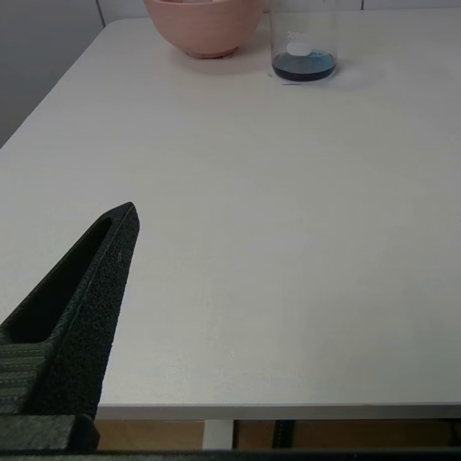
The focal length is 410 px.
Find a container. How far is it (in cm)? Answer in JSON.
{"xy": [302, 29], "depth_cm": 44.6}
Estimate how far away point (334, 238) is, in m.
0.285
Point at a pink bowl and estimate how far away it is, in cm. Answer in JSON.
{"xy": [205, 26], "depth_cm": 45.7}
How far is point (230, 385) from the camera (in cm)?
21.5
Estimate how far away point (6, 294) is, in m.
0.265
